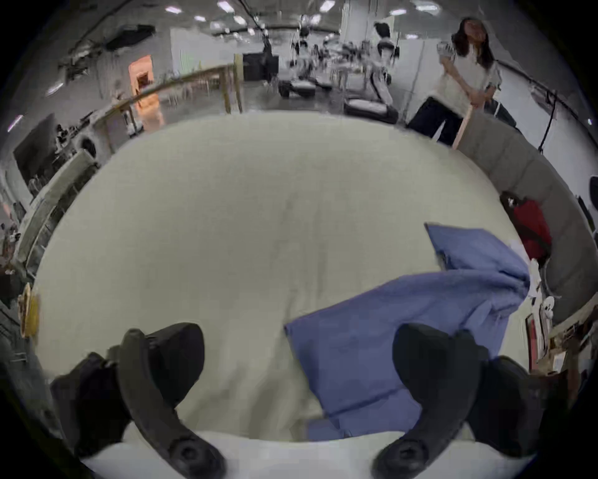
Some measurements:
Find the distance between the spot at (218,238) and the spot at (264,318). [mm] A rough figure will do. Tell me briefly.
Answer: Best guess: 136 mm.
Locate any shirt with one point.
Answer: (388,323)
